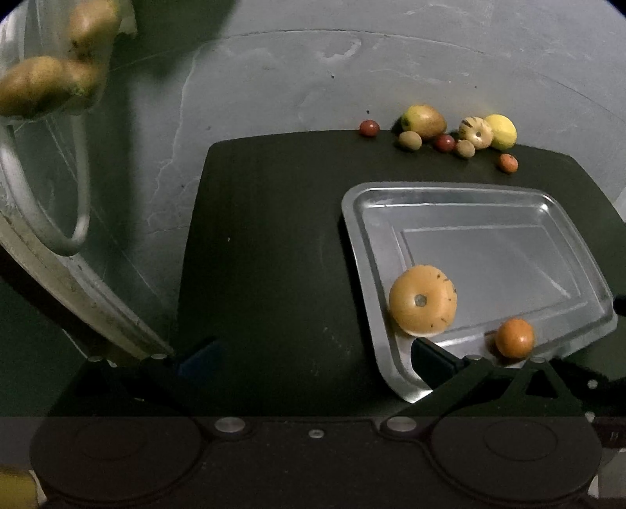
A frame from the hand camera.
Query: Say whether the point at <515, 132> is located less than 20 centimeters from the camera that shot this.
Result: nope
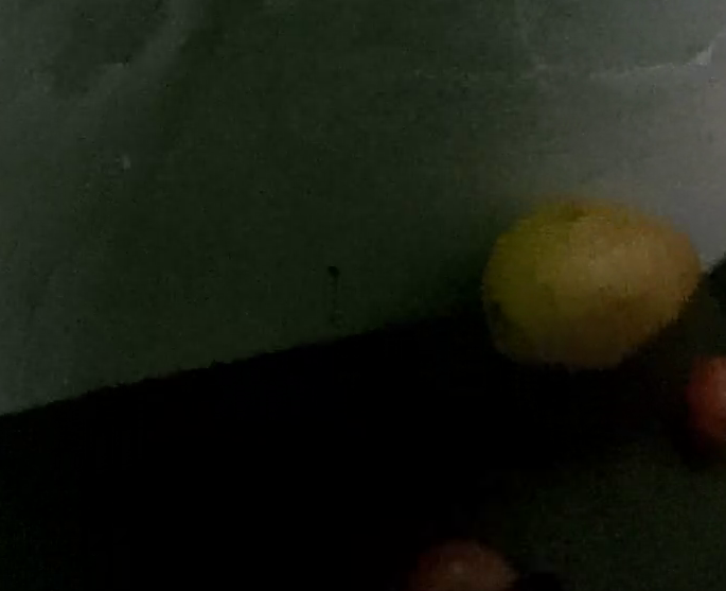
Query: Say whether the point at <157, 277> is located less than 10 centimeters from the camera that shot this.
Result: nope
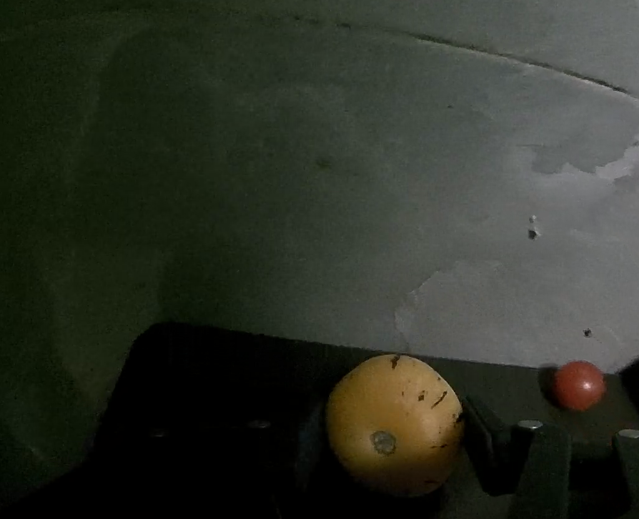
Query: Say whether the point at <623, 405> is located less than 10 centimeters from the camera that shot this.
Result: nope
